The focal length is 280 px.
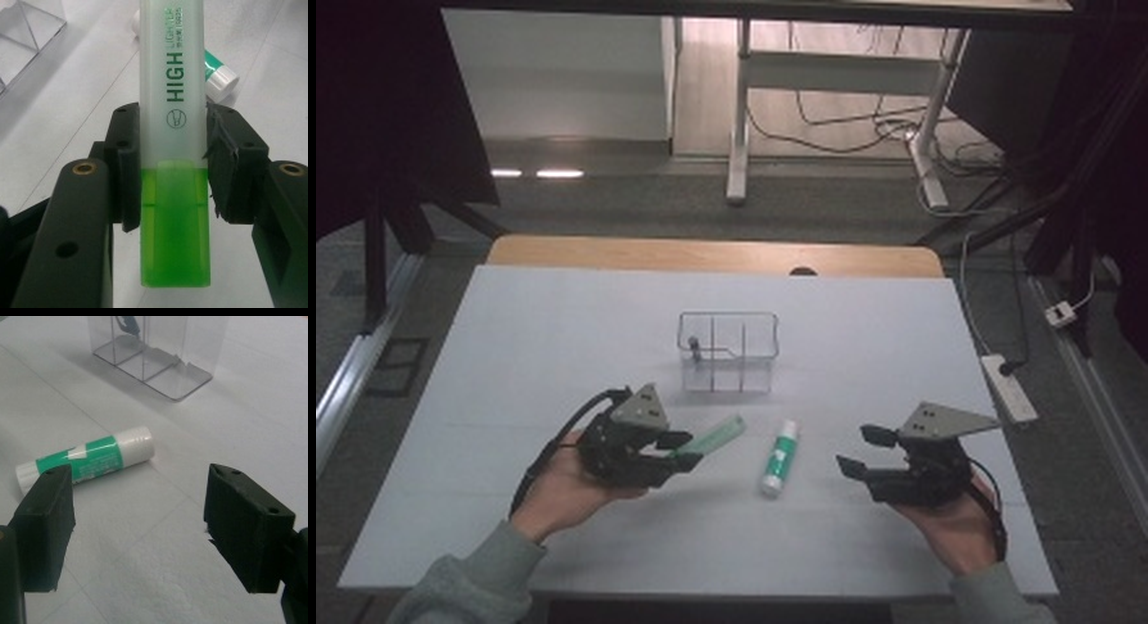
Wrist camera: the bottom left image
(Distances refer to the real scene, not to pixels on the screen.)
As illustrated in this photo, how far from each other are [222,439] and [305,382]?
0.117 meters

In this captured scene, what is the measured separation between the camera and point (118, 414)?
0.246 meters

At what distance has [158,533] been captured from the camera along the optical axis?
0.180 metres

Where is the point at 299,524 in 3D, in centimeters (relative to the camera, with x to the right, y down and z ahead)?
(9.1, 3.5, 19.1)

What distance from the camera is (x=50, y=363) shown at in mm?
292

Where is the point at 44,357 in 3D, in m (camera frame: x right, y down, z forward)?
(-0.123, -0.127, 0.299)

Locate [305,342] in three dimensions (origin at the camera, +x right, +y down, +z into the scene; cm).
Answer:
(16.4, -14.0, 32.8)

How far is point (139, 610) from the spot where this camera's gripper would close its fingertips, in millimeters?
80

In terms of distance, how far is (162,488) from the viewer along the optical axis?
0.657 ft

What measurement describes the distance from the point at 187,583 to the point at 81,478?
0.307ft

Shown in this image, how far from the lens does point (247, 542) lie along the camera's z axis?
0.081 meters

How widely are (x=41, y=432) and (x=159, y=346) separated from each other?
0.397 ft

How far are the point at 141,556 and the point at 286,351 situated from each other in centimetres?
27.4

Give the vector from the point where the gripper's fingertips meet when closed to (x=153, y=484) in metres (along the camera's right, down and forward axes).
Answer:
(0.006, 0.004, 0.089)

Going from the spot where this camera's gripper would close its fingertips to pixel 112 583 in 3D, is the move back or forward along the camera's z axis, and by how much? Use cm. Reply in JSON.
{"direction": "forward", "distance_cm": 4.6}

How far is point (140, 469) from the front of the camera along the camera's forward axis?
8.25 inches

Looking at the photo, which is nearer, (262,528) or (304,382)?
(262,528)

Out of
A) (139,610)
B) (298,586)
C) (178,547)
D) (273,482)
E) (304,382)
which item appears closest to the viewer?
(298,586)

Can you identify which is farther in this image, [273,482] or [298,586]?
[273,482]

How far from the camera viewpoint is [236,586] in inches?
6.45

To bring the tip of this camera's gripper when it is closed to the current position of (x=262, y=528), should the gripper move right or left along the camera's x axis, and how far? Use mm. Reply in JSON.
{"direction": "right", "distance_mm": 34}

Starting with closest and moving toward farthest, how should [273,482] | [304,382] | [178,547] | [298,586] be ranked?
[298,586]
[178,547]
[273,482]
[304,382]

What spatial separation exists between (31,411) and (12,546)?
21.4 centimetres

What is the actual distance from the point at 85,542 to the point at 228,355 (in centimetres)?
24.8

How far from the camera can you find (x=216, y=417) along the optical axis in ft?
0.811

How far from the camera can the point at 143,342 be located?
0.783ft

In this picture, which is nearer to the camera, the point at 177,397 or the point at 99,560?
the point at 99,560
